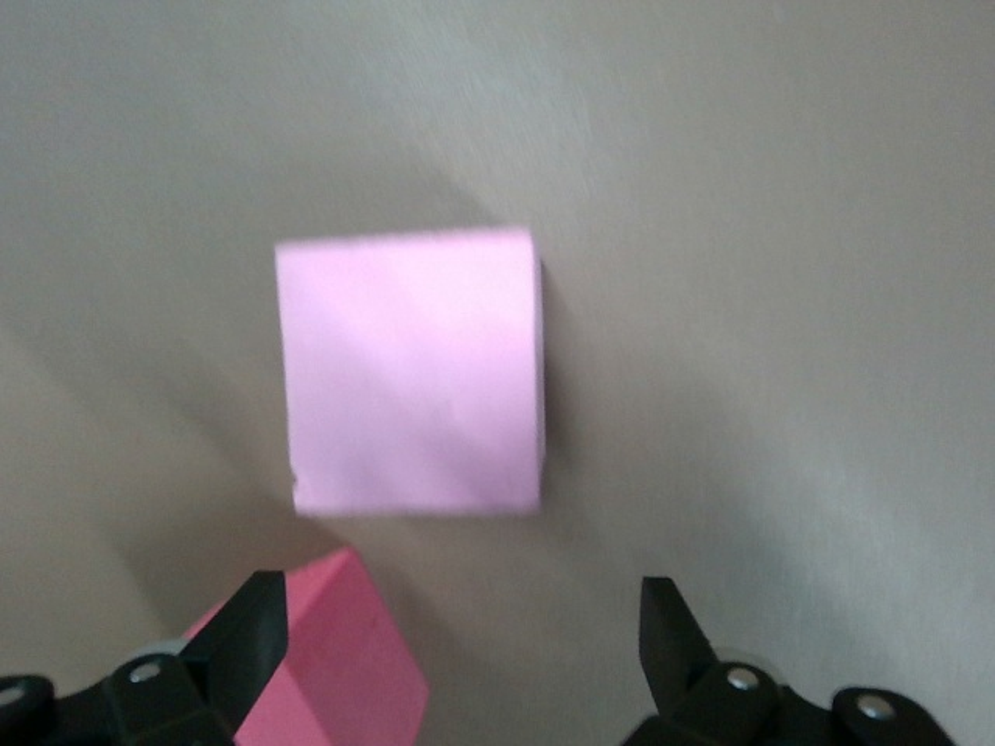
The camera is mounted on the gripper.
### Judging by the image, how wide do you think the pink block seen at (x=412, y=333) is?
About 60mm.

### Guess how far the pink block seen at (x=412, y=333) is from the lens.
It's about 137mm away.

